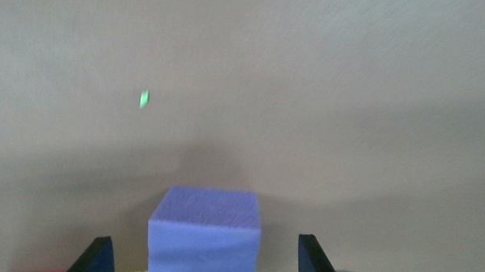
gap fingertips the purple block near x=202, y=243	2 mm
